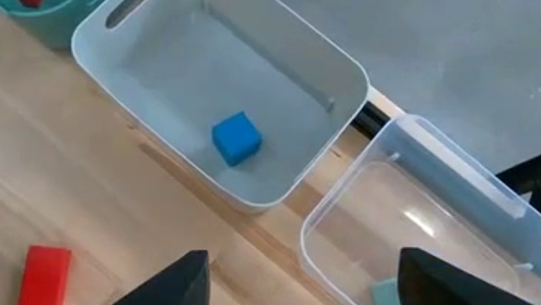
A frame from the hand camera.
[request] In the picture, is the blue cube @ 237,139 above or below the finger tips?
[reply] above
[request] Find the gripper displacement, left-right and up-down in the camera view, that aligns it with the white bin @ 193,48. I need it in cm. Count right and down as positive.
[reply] [-7.8, -1.9]
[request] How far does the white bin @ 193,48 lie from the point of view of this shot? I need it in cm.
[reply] 44.8
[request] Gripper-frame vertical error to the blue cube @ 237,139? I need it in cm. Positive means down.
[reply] +4.7
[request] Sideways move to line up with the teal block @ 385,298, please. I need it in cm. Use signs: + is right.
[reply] +9.1
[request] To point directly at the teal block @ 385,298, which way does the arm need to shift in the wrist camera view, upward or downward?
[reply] down
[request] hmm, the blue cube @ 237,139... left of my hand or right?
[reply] left
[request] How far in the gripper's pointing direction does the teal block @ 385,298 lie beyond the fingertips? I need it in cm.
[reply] 25.3
